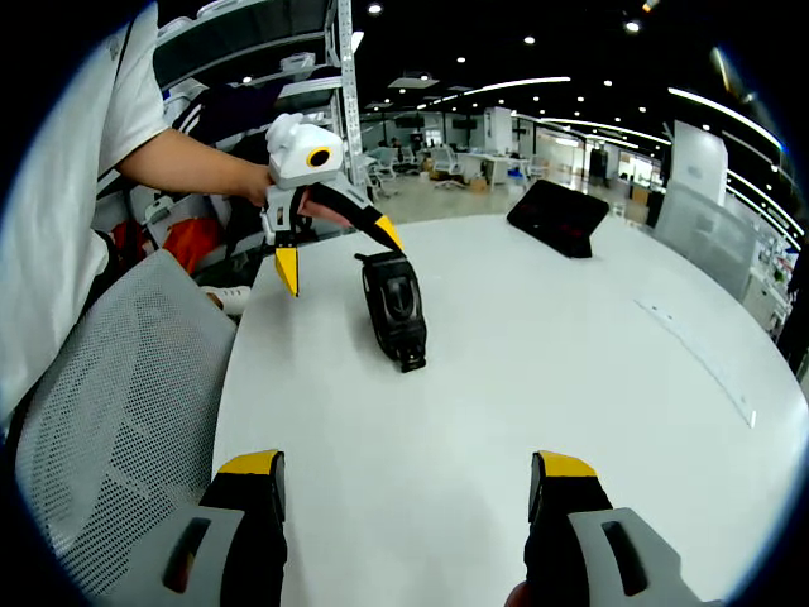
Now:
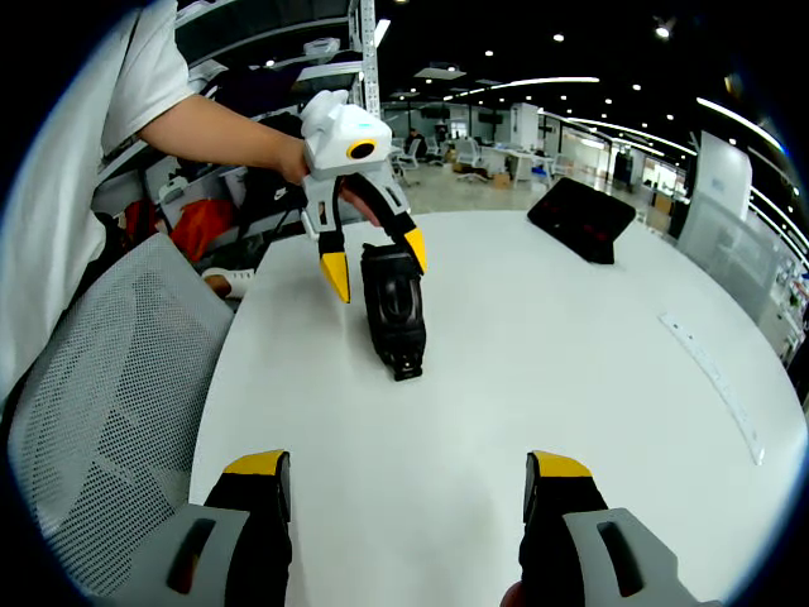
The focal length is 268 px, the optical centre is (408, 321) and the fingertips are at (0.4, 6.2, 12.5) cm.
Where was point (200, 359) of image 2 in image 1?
[208, 373]
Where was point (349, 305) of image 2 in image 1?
[350, 308]
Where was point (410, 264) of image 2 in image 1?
[407, 267]
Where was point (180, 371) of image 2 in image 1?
[189, 384]
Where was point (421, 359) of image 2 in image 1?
[424, 351]
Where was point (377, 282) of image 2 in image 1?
[380, 285]
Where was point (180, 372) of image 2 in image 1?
[189, 385]
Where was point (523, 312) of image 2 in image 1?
[511, 307]
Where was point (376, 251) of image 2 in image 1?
[372, 258]
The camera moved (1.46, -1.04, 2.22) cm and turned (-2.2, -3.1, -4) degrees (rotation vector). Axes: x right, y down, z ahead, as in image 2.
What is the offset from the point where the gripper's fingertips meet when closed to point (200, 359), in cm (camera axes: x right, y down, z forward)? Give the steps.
Same point in image 1: (208, 373)
Lens distortion: too large to triangulate
Depth by eye ~ 23.6 cm
Right of the camera ~ -23.7 cm
Down from the camera ~ 4.4 cm
Offset = (right, down, depth) - fingertips = (-23.7, 4.4, 23.6) - (0.4, 6.2, 12.5) = (-24.1, -1.8, 11.1) cm
Is that point where the fingertips would close? no
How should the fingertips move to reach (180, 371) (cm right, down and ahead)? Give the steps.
Same point in image 1: (189, 384)
Lens distortion: too large to triangulate
Depth by eye ~ 20.1 cm
Right of the camera ~ -23.9 cm
Down from the camera ~ 5.2 cm
Offset = (right, down, depth) - fingertips = (-23.9, 5.2, 20.1) - (0.4, 6.2, 12.5) = (-24.3, -1.0, 7.6) cm
Is that point where the fingertips would close? no
